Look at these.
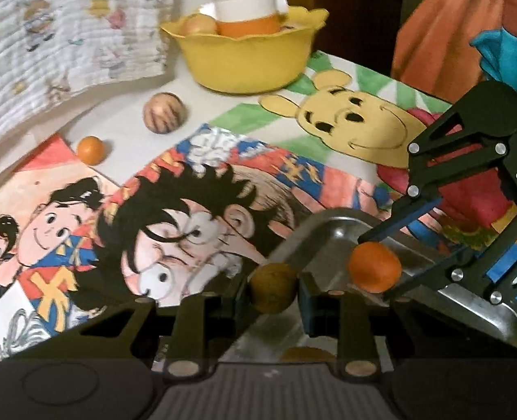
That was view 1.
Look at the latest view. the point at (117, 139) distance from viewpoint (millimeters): 340
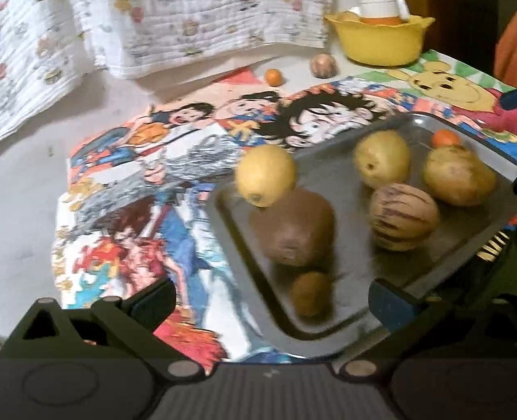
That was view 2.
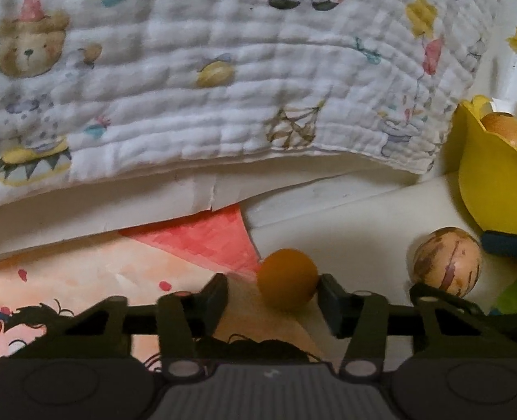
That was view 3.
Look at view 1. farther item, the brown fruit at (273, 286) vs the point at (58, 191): point at (58, 191)
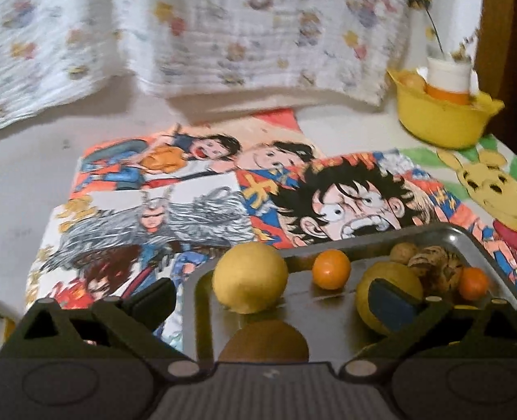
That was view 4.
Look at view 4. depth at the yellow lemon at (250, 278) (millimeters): 219
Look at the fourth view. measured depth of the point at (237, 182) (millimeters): 382
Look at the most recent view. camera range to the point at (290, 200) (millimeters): 359
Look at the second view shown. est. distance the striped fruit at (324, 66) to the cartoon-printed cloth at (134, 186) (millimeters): 381
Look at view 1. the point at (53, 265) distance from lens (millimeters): 219
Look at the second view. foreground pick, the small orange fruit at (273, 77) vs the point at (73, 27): point at (73, 27)
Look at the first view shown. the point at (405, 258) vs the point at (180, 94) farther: point at (180, 94)
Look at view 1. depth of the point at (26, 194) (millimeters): 281
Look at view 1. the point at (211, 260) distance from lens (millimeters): 223
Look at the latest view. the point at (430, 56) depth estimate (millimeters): 398
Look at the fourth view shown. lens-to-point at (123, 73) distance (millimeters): 403
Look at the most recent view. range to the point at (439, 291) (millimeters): 210
